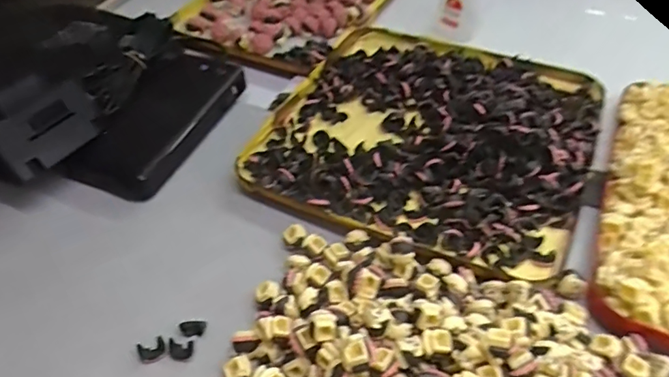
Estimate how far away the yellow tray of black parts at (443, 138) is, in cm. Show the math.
Endpoints: (265, 120), (582, 203)
Actual size ≈ 26.7 cm
Size in the image = √((582 − 265)² + (203 − 120)²) = 328 px
Focal length ≈ 500 px
Depth = focal length × actual size ÷ size in the image = 500 × 26.7 ÷ 328 = 40.7 cm
